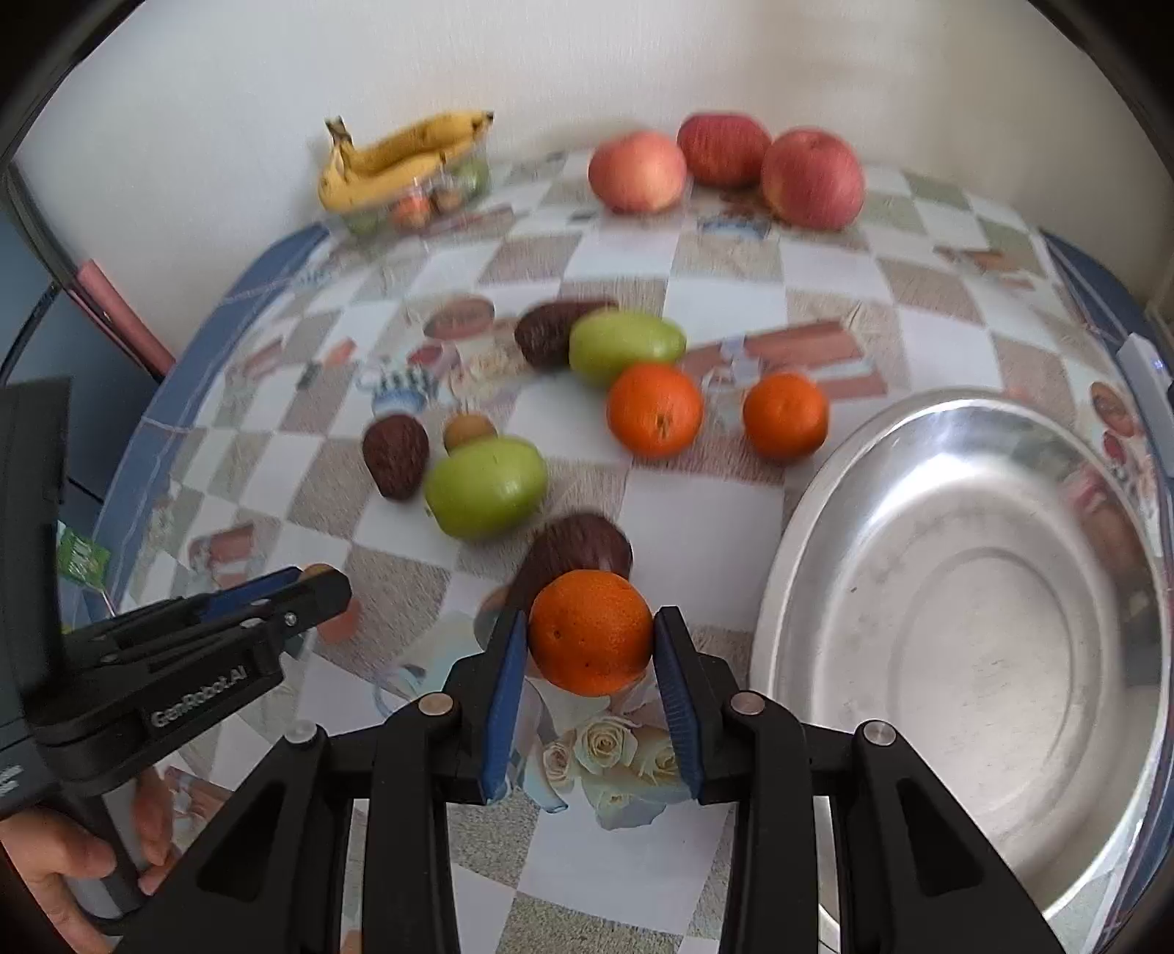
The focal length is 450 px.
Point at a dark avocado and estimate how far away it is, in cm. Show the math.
Location: (580, 551)
Opposite edges: (515, 575), (625, 536)
Size in pixels = √((625 − 515)² + (575 − 536)²) = 117 px
Actual size ≈ 4.1 cm
Distance from the camera = focal length × actual size / size in pixels = 450 × 4.1 / 117 = 15.8 cm
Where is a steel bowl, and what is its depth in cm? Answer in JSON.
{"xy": [822, 514], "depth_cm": 13.7}
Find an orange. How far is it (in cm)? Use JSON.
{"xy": [591, 633], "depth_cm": 11.1}
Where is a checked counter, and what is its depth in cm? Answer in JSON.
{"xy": [661, 514], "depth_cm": 18.4}
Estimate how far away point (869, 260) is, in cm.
21.6
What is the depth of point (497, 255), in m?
0.293
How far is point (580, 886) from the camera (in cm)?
12.3
